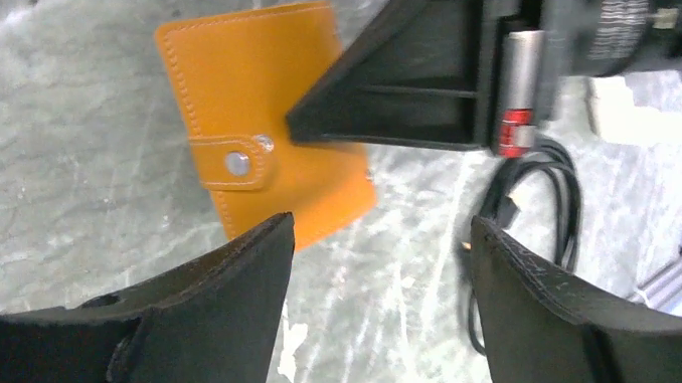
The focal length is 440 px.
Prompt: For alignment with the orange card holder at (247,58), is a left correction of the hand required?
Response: Yes.

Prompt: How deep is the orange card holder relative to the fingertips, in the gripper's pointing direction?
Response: 6.2 cm.

